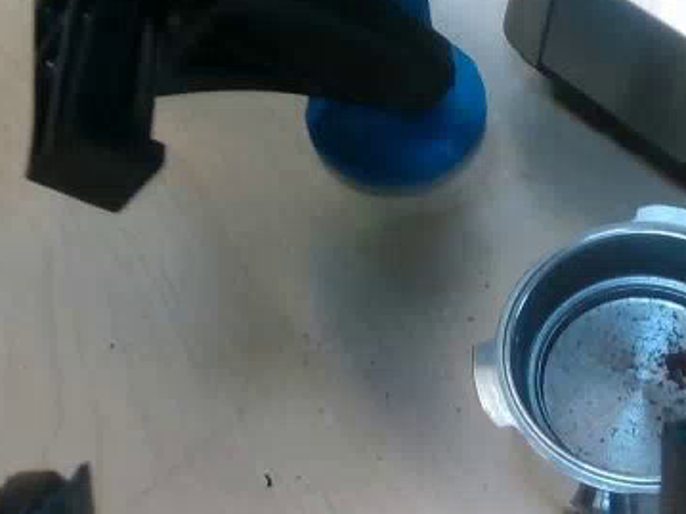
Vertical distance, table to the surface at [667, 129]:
3 cm
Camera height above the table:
27 cm
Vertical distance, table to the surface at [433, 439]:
0 cm
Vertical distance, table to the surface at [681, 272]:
6 cm
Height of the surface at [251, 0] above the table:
12 cm
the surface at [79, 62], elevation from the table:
13 cm
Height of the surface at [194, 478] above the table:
0 cm
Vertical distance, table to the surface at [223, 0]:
12 cm
